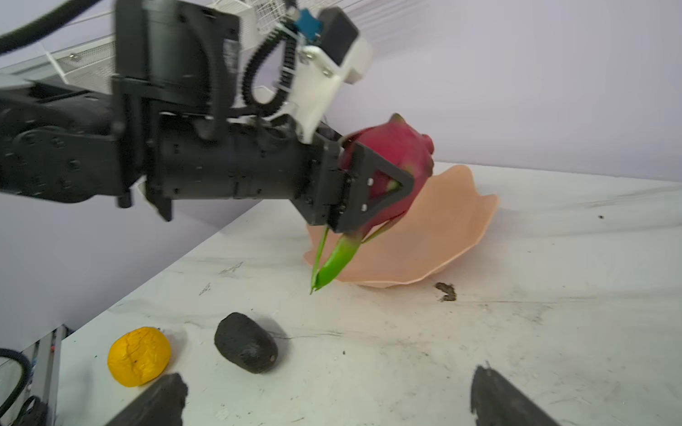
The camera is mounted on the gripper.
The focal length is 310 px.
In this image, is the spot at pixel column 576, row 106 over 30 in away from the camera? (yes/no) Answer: No.
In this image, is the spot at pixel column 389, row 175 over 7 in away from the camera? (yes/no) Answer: Yes.
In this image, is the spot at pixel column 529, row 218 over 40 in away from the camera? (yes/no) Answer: No.
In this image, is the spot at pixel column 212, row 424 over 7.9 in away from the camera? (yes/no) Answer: Yes.
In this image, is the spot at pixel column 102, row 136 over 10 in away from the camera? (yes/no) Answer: No.
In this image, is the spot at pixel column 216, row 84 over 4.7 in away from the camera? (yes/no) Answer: Yes.
